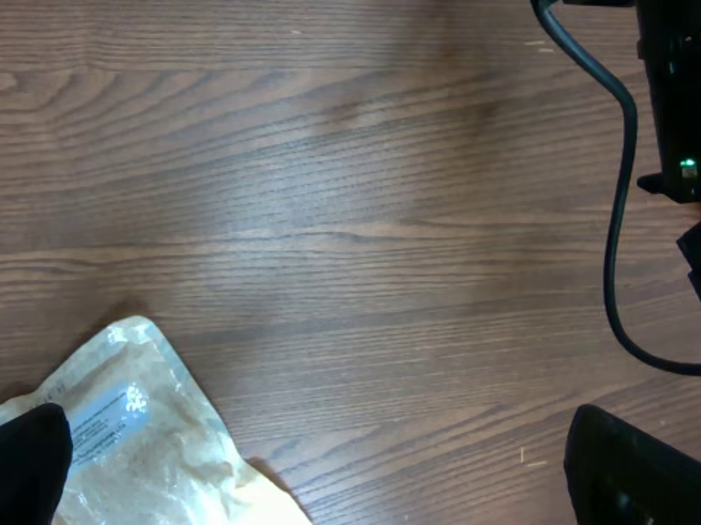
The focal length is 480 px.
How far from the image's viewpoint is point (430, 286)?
1.304ft

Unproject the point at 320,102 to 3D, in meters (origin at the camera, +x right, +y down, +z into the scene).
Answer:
(-0.024, -0.124, 0.367)

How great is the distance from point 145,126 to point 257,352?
18.7cm

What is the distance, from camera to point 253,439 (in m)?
0.360

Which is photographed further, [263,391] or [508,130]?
[508,130]

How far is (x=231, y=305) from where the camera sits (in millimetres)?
352

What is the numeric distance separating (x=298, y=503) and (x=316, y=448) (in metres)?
0.046

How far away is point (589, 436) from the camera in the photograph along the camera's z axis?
0.085 meters

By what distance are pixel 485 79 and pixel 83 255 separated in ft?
1.139

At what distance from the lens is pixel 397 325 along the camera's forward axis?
390mm

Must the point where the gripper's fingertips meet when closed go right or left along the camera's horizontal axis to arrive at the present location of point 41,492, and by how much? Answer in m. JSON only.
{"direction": "left", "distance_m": 0.046}

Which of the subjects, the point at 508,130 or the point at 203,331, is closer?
the point at 203,331

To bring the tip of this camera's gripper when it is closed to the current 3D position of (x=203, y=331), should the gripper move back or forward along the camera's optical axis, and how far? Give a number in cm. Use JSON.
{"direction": "forward", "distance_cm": 25.2}

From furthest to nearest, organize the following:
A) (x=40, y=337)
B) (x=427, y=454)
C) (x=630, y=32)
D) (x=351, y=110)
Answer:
(x=630, y=32) → (x=427, y=454) → (x=351, y=110) → (x=40, y=337)

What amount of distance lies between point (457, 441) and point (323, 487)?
0.394 ft

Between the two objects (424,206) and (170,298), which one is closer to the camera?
(170,298)

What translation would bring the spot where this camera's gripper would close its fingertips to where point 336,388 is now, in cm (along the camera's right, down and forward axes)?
(-0.3, 6.6, 28.3)

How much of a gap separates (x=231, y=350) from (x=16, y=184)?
0.626 feet

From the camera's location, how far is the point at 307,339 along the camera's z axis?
36.9cm

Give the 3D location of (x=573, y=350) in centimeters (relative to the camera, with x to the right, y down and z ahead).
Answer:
(19.8, 7.9, 43.9)

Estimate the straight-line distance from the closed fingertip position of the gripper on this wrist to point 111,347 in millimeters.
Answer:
274

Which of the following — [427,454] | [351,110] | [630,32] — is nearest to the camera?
[351,110]

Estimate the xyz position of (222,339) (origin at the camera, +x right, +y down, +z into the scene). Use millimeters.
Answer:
(-97, 58, 351)

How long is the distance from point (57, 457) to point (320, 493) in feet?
1.086

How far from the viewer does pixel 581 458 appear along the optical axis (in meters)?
0.086

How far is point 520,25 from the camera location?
16.33 inches

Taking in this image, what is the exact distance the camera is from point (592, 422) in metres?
0.086
